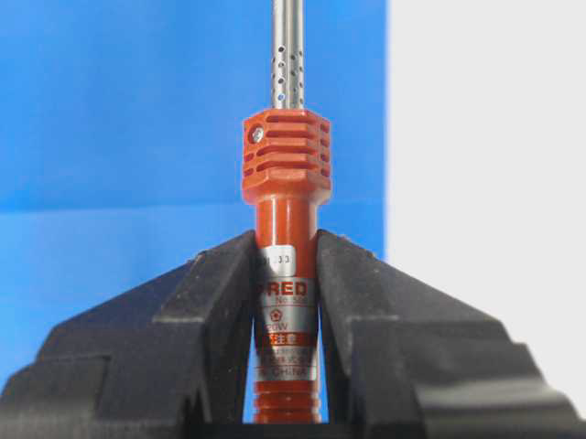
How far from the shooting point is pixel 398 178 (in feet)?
0.807

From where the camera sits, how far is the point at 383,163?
0.253 meters

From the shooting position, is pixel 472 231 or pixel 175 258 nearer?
pixel 472 231

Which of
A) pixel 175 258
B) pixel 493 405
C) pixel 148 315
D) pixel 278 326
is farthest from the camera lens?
pixel 175 258

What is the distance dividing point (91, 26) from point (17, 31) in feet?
0.133

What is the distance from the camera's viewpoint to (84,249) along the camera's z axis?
0.276 m

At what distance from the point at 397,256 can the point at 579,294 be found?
0.227 feet

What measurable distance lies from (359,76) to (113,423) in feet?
0.715

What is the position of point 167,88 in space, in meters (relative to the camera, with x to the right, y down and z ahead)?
(-0.057, -0.065, 0.276)

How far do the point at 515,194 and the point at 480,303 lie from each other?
0.045 meters

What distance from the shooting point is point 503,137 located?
239mm

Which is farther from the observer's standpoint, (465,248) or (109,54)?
(109,54)

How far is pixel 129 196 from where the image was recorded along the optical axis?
0.275 meters

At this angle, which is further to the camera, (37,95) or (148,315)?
(37,95)

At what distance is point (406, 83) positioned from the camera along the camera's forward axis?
0.250 m

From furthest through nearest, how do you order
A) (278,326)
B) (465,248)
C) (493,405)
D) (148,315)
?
(465,248) → (278,326) → (148,315) → (493,405)

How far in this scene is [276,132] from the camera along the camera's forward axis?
153 millimetres

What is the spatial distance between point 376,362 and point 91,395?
0.116 ft

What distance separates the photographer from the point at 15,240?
0.283m

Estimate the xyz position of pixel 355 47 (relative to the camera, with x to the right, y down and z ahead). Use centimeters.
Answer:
(2.9, -8.0, 26.1)

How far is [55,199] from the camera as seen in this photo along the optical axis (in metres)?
0.282

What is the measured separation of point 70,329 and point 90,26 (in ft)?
0.787

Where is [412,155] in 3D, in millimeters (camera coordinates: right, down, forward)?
(51, -30, 246)
